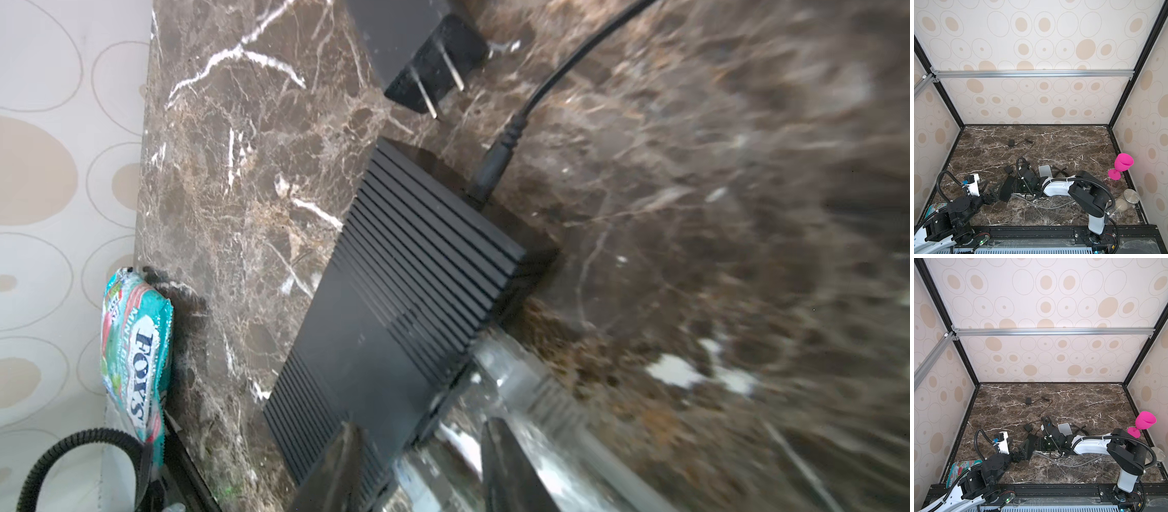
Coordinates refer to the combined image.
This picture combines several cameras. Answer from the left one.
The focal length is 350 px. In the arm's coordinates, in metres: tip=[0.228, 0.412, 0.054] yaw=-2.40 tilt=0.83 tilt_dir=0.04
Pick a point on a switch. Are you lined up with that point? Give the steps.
Switch: pixel (398, 309)
Where the gripper would land if lowered straight down: (489, 393)
Error right in the image: about -0.020 m
Error up in the image: about 0.029 m
Image right, in the arm's axes = (cos(yaw), sin(yaw)) = (cos(-2.40), sin(-2.40)) = (-0.737, -0.675)
Image up, in the arm's axes = (-sin(yaw), cos(yaw)) = (0.675, -0.737)
Move = error right * image right + error up * image up = -0.020 * (-0.737, -0.675) + 0.029 * (0.675, -0.737) = (0.034, -0.008) m
Goal = tip + move = (0.228, 0.412) + (0.034, -0.008) = (0.262, 0.404) m
Distance to move = sqrt(0.034^2 + (-0.008)^2) = 0.035 m
Lined up (within 0.02 m)? 0.035 >= 0.02, so no
